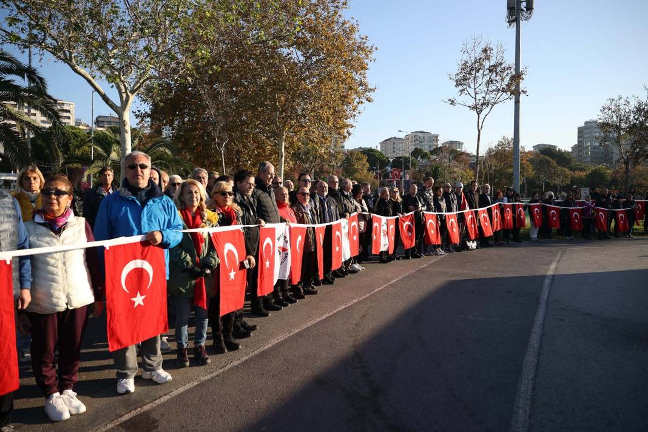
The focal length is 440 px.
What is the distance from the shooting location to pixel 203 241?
15.4 ft

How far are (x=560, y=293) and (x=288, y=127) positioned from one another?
1724cm

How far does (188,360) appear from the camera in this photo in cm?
465

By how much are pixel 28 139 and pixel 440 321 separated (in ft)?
80.4

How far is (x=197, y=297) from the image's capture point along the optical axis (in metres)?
4.70

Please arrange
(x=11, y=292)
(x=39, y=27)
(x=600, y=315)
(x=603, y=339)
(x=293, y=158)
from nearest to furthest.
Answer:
(x=11, y=292) < (x=603, y=339) < (x=600, y=315) < (x=39, y=27) < (x=293, y=158)

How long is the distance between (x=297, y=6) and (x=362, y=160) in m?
53.8

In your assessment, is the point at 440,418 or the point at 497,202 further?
the point at 497,202

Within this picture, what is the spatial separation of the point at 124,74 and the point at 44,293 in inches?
472

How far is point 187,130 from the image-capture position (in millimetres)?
24266

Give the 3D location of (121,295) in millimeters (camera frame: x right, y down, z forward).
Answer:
(-1792, 704, 3850)

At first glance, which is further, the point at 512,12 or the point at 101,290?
the point at 512,12

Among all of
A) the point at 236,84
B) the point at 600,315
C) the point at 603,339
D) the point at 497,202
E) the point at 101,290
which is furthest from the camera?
the point at 236,84

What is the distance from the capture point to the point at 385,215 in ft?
38.3

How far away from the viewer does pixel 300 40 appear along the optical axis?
21.1 meters

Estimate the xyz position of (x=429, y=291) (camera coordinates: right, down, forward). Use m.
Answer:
(1.95, 1.40, 8.06)

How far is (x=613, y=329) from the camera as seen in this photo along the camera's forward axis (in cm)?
586

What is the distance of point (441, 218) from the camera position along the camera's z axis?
13594mm

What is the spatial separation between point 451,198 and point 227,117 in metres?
13.5

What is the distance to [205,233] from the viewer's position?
4.75 m

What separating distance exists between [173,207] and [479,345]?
3.81 metres

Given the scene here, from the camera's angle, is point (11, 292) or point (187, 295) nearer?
point (11, 292)

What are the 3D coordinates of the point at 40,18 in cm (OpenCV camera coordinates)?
(-776, -542, 1196)
